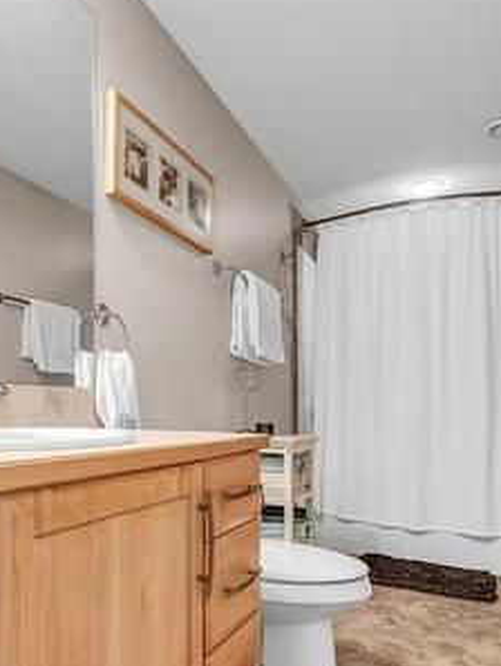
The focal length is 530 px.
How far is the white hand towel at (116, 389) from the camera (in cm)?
150.2
